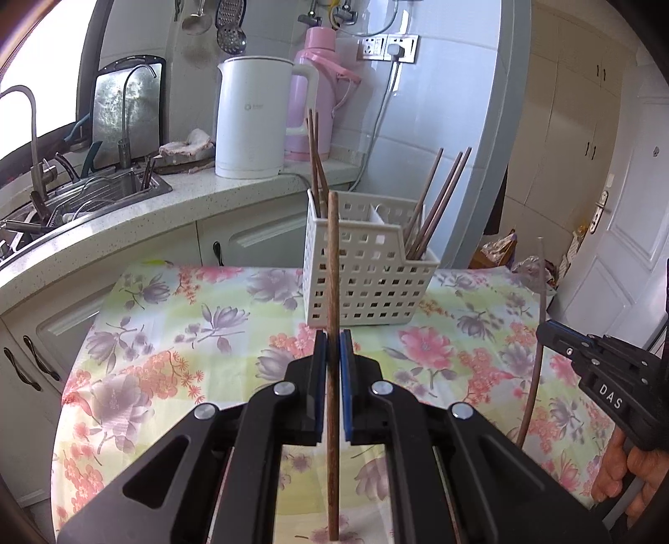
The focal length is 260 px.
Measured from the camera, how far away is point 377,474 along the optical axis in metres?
0.181

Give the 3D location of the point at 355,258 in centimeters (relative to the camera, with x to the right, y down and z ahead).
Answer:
(2.2, -1.7, 25.7)

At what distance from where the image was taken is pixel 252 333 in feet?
0.964

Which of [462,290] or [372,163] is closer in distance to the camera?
[462,290]

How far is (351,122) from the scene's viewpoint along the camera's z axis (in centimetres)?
63.6

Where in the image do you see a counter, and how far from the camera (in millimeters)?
[166, 200], 352 millimeters

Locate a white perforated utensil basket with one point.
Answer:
(368, 271)

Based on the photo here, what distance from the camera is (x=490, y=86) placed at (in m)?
0.365

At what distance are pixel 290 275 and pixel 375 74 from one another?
57.2 cm

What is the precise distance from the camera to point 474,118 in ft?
1.404

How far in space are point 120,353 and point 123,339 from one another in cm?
2.3

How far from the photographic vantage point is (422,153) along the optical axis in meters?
0.550

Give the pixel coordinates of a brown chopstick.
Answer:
[332, 267]

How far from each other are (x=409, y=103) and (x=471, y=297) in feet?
1.550

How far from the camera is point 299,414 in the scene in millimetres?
74

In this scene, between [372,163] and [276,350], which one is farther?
[372,163]

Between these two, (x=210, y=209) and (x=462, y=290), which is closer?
(x=210, y=209)

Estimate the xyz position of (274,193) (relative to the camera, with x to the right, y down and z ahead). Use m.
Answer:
(-0.119, -0.166, 0.496)

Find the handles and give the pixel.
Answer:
(633,489)

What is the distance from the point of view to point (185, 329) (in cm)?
27.8

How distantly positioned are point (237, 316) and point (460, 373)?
0.974 ft

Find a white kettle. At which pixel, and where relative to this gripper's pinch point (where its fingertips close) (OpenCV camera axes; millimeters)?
(251, 117), offset (-150, -326, 264)

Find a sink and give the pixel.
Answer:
[83, 192]
